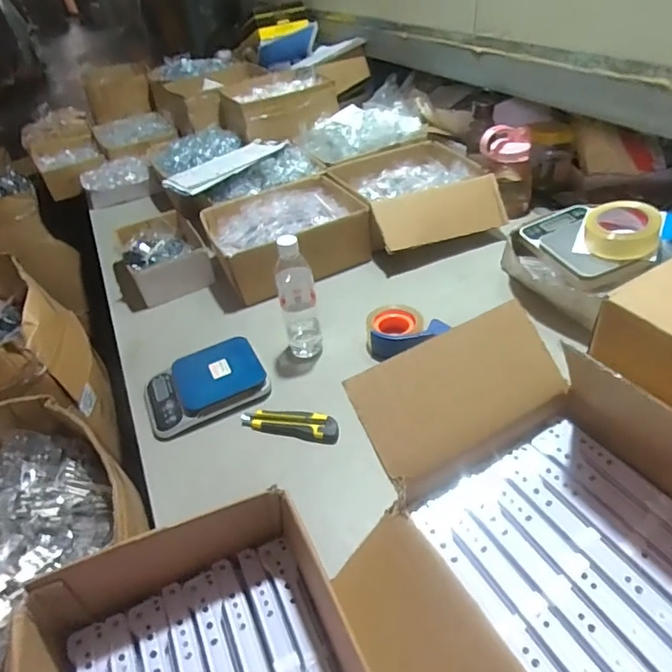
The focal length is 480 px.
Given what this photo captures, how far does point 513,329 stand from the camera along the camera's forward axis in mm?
544

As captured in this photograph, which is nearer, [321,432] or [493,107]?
[321,432]

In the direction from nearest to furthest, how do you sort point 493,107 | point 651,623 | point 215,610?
1. point 651,623
2. point 215,610
3. point 493,107

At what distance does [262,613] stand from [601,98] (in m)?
1.066

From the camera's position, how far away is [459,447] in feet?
1.646

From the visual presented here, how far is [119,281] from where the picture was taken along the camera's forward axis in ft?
3.734

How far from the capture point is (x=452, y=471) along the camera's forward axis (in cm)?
49.8

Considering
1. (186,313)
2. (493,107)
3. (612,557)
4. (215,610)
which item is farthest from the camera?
(493,107)

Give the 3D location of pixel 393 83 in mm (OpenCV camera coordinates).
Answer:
(183, -802, 1535)

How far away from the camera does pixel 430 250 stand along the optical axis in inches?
44.89

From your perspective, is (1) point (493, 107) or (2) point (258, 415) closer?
(2) point (258, 415)

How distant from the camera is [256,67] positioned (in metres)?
1.721

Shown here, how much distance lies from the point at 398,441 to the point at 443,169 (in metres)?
0.977

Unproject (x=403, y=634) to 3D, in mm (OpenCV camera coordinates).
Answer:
(57, 253, 409)

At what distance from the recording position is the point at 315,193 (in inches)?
45.00

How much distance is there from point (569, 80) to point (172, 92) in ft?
3.876

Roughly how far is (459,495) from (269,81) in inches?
57.85

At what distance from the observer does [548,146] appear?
4.126ft

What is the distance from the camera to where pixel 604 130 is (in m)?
1.192

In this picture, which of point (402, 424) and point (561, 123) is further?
point (561, 123)

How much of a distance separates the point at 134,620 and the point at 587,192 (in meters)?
1.287

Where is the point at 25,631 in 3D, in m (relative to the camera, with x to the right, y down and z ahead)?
(-0.262, 0.249, 0.408)

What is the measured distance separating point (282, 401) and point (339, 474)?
16.8 centimetres
